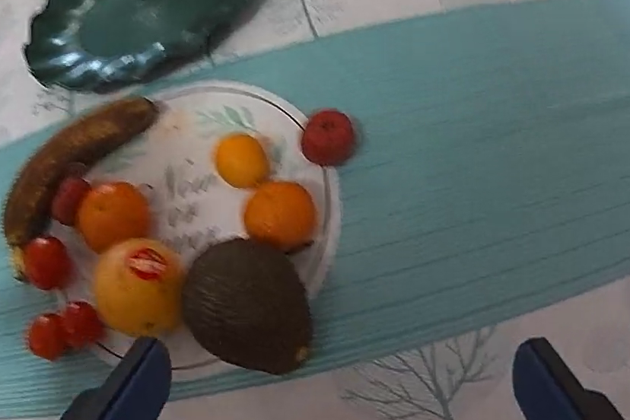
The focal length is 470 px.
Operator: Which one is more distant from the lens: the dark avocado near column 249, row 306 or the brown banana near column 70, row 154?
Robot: brown banana
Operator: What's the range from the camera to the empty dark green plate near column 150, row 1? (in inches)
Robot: 14.3
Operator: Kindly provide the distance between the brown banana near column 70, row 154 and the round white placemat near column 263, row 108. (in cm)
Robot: 13.9
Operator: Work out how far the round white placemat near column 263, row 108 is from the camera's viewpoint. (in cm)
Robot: 30.6
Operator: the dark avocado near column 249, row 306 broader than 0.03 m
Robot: Yes.
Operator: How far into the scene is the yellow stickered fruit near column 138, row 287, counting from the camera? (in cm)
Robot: 20.9
